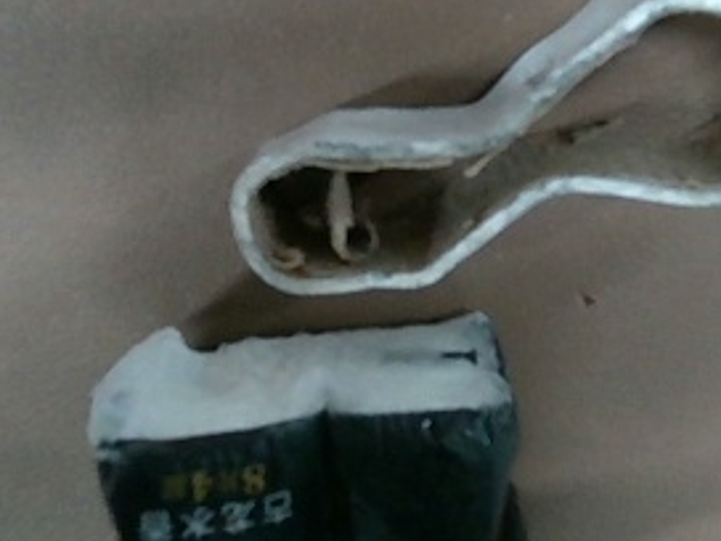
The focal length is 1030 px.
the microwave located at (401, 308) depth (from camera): microwave not visible
est. distance pixel (1, 234) to pixel (449, 38): 7 cm
dark wrapper packet in view: yes
pixel (231, 515) distance from viewpoint: 12 cm
